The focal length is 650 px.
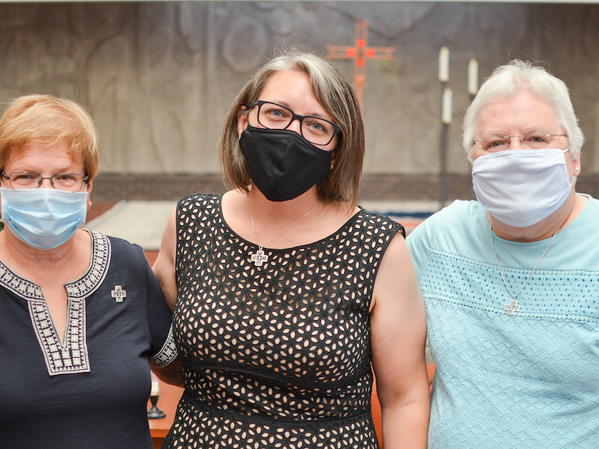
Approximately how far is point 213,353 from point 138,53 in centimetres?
895

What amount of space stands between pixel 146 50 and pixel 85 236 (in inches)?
341

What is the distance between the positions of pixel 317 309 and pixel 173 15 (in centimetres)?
894

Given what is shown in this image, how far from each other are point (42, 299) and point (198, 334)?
1.17 ft

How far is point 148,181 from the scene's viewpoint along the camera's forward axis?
993 centimetres

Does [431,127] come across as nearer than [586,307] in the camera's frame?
No

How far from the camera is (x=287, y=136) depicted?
4.80 feet

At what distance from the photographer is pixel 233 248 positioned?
1.57 metres

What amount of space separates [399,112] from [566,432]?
8531mm

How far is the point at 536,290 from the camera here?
58.5 inches

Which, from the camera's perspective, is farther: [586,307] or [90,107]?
[90,107]

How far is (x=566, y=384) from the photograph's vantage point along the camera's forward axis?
1.43 meters

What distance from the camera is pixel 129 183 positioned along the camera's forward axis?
32.4 ft

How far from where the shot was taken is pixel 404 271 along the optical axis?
1.54 meters

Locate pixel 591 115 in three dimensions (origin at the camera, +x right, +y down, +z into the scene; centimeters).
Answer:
(428, -160, 972)

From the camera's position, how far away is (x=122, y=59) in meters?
9.70

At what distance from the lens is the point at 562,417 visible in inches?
56.2

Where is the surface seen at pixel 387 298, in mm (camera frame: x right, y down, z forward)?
(204, 174, 1525)

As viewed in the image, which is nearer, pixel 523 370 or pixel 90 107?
pixel 523 370

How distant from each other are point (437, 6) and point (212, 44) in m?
3.31

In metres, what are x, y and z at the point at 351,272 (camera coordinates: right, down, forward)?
(0.12, 0.11, 1.51)
